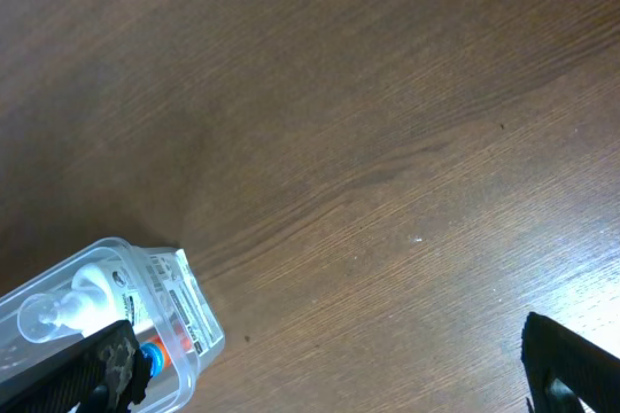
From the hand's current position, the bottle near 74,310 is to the left.
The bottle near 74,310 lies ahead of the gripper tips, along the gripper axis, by 123mm.
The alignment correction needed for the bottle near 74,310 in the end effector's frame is 162mm to the left and 96mm down.
